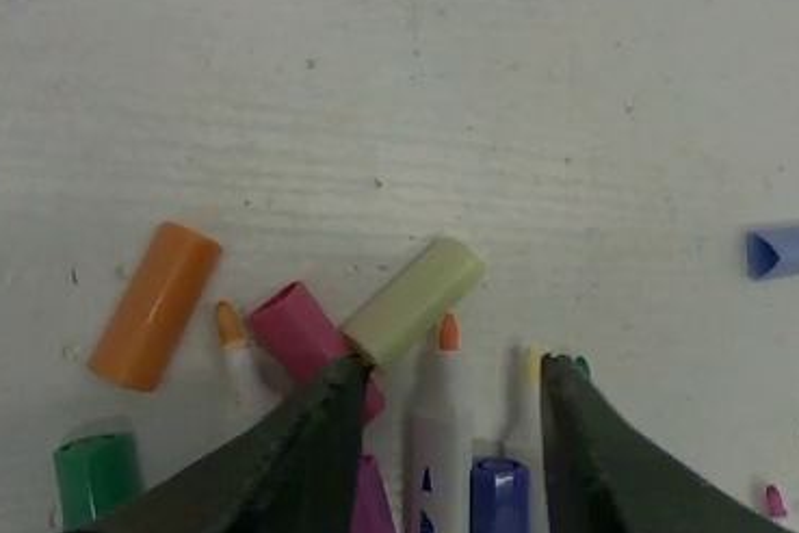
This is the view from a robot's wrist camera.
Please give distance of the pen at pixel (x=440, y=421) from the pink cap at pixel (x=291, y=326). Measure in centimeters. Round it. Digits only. 4
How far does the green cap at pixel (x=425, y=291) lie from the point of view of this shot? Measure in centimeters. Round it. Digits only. 17
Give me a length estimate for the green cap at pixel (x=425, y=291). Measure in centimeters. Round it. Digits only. 3
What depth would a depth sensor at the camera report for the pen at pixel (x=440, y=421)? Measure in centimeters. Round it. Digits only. 18
